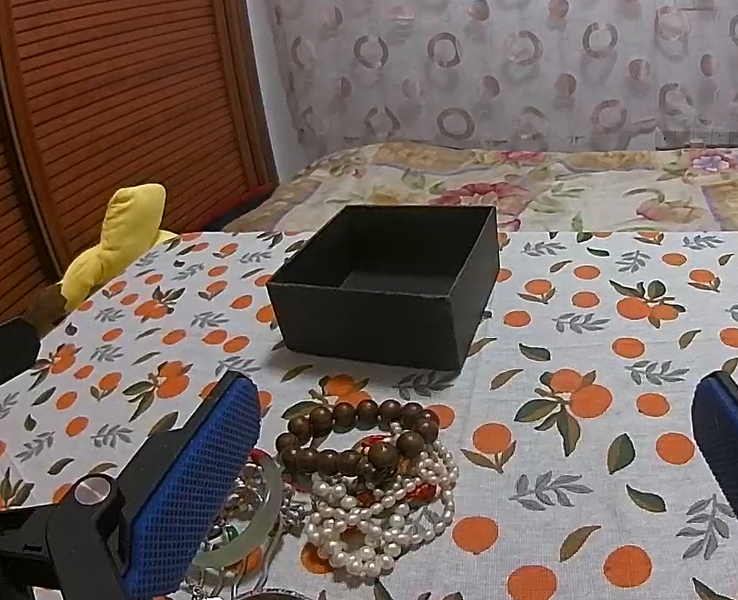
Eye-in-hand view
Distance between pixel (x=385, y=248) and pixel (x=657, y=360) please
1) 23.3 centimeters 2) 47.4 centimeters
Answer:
1)
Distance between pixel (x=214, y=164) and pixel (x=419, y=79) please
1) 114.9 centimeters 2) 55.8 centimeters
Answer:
1)
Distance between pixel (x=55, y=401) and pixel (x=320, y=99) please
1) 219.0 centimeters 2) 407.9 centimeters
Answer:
1)
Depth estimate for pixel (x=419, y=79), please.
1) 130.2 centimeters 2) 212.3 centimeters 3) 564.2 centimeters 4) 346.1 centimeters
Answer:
2)
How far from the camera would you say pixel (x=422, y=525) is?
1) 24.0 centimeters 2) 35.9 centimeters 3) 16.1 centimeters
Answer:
1)
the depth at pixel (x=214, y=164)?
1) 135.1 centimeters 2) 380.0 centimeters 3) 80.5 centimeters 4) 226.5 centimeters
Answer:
1)
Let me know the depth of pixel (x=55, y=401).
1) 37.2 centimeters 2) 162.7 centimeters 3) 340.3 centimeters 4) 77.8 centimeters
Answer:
1)
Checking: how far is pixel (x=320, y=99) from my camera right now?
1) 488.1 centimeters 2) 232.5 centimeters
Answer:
2)
